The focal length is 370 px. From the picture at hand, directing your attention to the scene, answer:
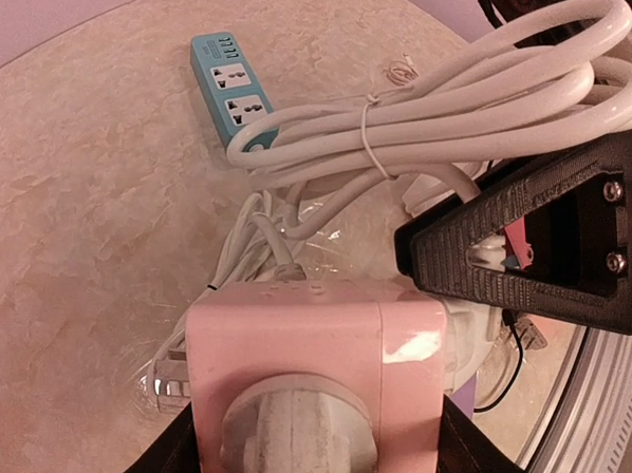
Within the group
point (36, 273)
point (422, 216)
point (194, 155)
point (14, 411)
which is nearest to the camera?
point (422, 216)

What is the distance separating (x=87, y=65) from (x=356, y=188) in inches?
15.58

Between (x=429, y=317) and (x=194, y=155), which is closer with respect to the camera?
(x=429, y=317)

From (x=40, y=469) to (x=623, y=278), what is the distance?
1.128 feet

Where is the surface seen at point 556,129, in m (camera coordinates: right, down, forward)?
(0.061, -0.027, 0.078)

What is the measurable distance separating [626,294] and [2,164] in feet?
1.46

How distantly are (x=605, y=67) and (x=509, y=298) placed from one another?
7.1 centimetres

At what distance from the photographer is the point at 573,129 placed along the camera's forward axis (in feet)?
0.25

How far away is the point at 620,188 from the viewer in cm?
8.1

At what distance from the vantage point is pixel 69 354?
0.739 ft

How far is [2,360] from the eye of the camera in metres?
0.20

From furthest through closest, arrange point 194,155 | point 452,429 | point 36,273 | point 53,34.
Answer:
point 53,34 > point 194,155 > point 36,273 > point 452,429

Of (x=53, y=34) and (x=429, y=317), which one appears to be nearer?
(x=429, y=317)

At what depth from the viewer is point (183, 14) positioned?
0.41m

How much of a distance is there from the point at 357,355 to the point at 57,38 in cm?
51.5

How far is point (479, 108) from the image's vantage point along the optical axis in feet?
0.29

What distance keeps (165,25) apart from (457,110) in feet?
1.46

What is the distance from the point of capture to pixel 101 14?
0.39 m

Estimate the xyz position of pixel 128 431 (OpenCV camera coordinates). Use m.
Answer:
(-0.131, 0.138, 0.215)

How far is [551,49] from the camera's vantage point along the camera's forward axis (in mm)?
75

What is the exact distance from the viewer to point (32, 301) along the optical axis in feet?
0.76

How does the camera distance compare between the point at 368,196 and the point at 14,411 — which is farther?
the point at 368,196

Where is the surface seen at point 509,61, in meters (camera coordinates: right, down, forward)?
(0.053, -0.048, 0.085)
